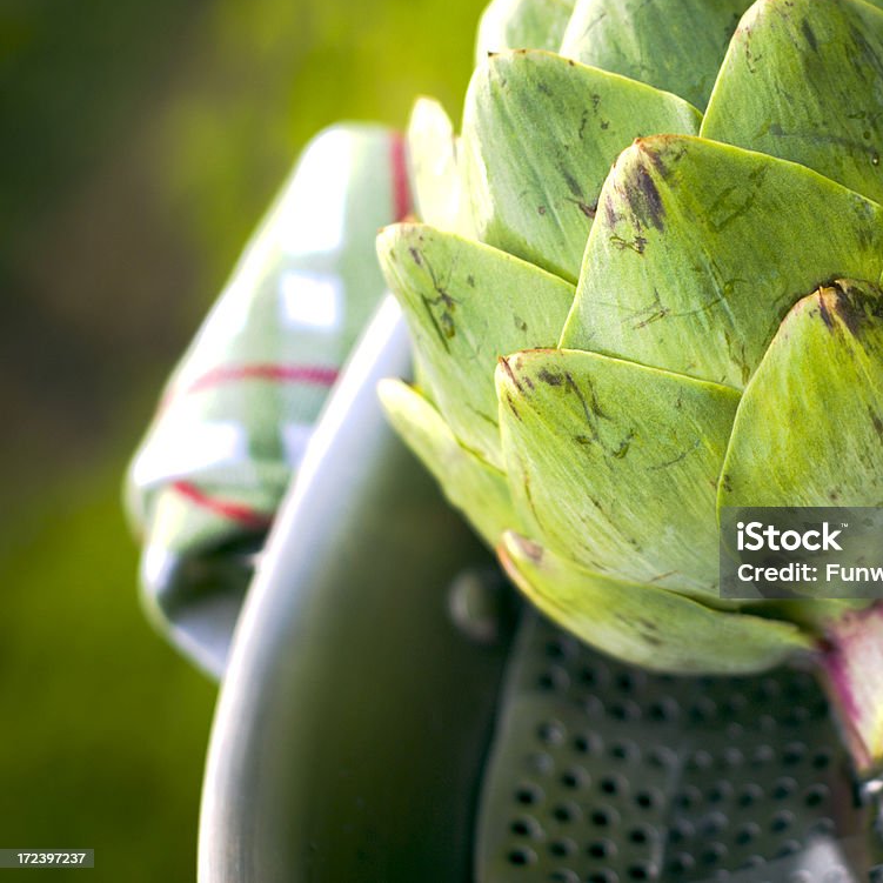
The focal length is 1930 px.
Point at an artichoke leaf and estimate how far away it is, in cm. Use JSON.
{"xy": [711, 254], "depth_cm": 26.1}
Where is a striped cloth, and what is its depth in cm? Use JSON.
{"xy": [261, 386], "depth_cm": 39.4}
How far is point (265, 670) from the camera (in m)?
0.320
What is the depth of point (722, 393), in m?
0.264
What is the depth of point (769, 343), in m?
0.262
